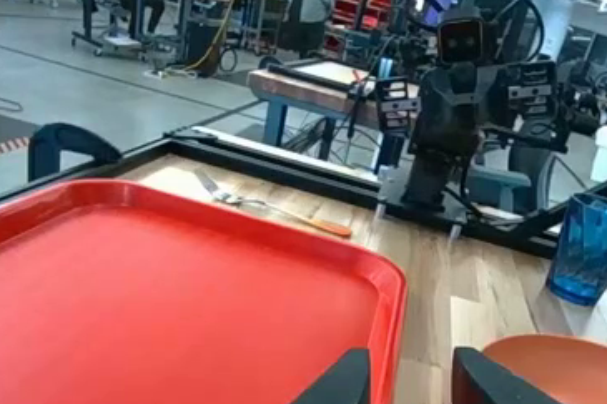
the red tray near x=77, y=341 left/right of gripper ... Left.
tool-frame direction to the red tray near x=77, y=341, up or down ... Down.
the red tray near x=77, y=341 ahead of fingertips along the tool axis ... 22.5 cm.
